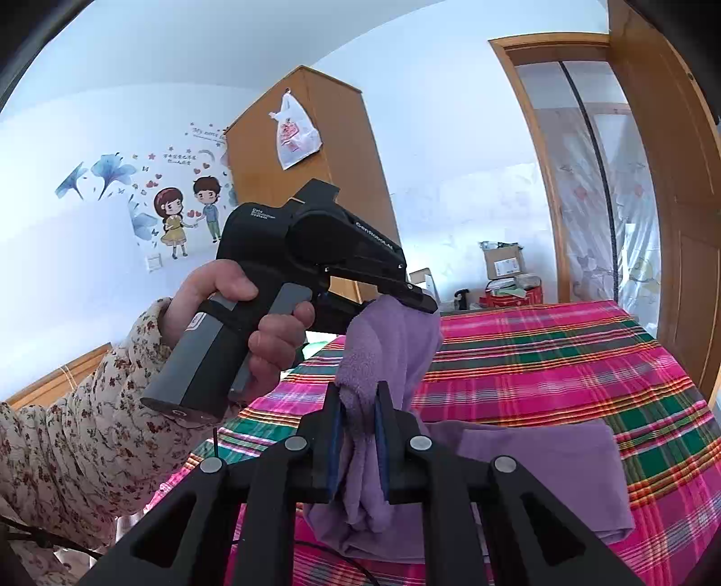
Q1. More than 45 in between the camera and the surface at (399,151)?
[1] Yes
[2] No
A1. 1

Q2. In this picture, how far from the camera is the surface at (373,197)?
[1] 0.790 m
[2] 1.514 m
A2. 2

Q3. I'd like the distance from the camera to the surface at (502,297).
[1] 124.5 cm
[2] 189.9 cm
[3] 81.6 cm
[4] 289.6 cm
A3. 1

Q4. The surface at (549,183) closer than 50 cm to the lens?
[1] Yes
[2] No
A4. 2

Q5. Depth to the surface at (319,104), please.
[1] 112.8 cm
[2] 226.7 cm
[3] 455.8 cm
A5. 1

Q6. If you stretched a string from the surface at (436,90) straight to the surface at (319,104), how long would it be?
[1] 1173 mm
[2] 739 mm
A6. 2

